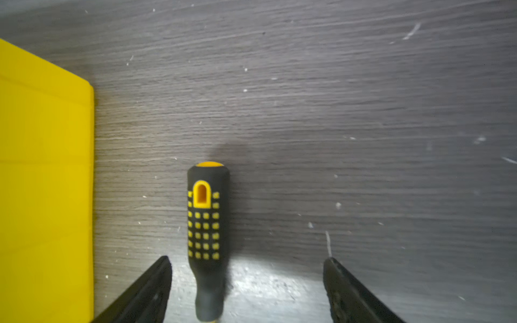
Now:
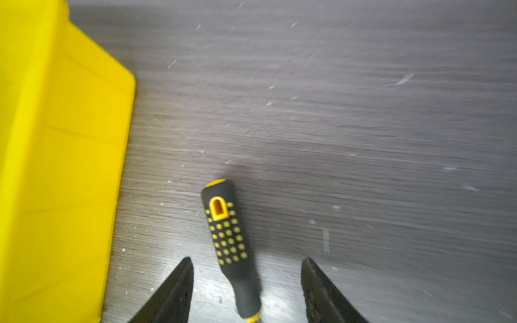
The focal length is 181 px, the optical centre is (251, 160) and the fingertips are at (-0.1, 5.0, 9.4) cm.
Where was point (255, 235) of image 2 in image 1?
[245, 248]
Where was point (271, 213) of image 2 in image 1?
[261, 220]
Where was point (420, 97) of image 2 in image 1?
[435, 51]
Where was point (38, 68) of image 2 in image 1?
out of view
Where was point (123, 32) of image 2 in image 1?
[72, 33]
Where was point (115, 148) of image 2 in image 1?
[81, 167]
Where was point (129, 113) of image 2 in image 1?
[91, 125]
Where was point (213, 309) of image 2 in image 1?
out of view
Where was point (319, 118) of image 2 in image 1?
[307, 99]
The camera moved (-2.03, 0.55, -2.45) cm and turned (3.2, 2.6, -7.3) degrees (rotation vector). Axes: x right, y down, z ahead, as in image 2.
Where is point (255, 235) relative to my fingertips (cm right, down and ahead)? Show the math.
Same point in image 1: (245, 248)
Lens distortion: small
Corrected for the turn = (245, 248) rotated by (-3.2, -2.6, 7.3) degrees = (224, 259)
Parallax in x = 224 - 255 = -31 px
Pixels from centre = 224 - 251 = -27 px
Depth = (focal length · move right - pixels from centre · move ahead) / parallax = (181 · (-2.03) - (-27) · (-2.45)) / (-31) = (-367.43 - 66.15) / (-31) = -433.58 / (-31) = 14.0 cm
Right of the camera ≈ 0.3 cm
Down from the camera ≈ 5.4 cm
Offset = (right, down, depth) - fingertips = (0.3, 5.4, 14.0) - (-0.1, 5.0, 9.4) = (0.4, 0.4, 4.6) cm
Would closing now pinch that exact spot? no
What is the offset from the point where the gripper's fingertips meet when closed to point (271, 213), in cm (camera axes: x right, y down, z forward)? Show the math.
Same point in image 1: (261, 220)
Lens distortion: small
Corrected for the turn = (261, 220) rotated by (-3.2, -2.6, 7.3) degrees = (244, 232)
Parallax in x = 244 - 271 = -27 px
Pixels from centre = 244 - 251 = -7 px
Depth = (focal length · move right - pixels from centre · move ahead) / parallax = (181 · (-2.03) - (-7) · (-2.45)) / (-27) = (-367.43 - 17.15) / (-27) = -384.58 / (-27) = 14.2 cm
Right of the camera ≈ 1.5 cm
Down from the camera ≈ 3.9 cm
Offset = (right, down, depth) - fingertips = (1.5, 3.9, 14.2) - (-0.1, 5.0, 9.4) = (1.6, -1.1, 4.8) cm
Would closing now pinch that exact spot? no
